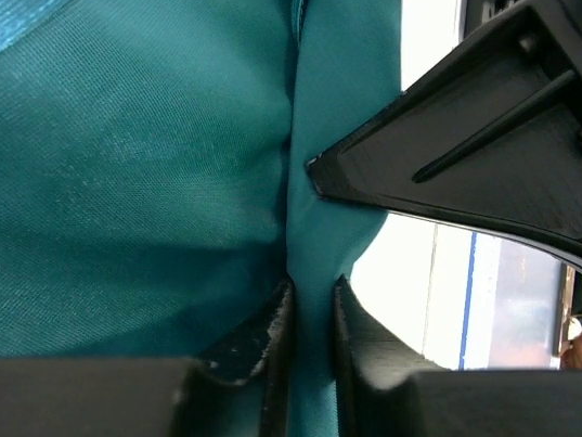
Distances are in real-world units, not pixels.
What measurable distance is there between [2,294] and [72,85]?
0.150ft

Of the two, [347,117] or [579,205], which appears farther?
[347,117]

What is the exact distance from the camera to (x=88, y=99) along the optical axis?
9.6 cm

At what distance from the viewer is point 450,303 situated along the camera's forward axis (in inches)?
10.97

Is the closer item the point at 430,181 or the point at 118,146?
the point at 118,146

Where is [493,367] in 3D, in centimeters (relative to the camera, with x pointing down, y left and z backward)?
(13.5, -18.4, -36.9)

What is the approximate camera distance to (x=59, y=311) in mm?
96

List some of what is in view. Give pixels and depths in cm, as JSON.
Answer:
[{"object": "napkin", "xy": [124, 185], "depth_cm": 10.3}]

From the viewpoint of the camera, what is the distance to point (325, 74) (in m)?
0.14

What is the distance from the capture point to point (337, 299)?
124 mm

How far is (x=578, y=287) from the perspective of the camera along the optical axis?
602mm

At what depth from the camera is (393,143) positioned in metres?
0.13

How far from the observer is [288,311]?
122 mm

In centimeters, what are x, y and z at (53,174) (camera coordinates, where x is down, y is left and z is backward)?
(-0.9, 5.0, -9.2)

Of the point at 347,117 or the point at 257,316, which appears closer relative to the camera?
the point at 257,316

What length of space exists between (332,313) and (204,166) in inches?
2.29

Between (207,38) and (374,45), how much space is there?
55 millimetres

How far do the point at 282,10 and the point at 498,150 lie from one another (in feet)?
0.27
